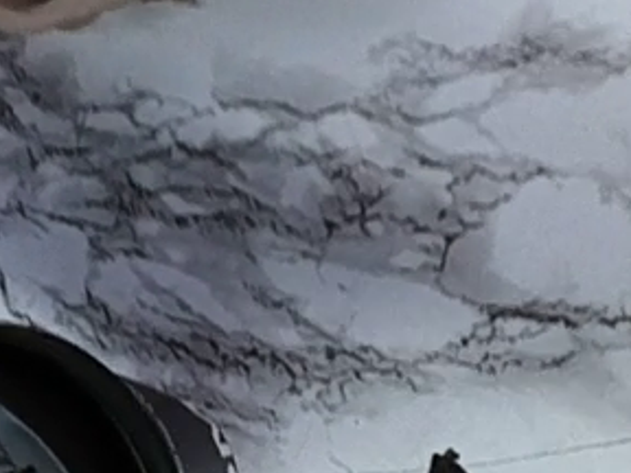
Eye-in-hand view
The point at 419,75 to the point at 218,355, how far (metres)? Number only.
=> 0.123
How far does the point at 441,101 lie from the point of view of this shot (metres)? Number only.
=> 0.266
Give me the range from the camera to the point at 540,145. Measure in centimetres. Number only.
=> 25.7
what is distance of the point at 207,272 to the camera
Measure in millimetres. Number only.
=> 265
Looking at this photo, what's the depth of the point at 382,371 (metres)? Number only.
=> 0.249
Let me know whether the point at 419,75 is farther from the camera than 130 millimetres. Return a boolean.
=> True
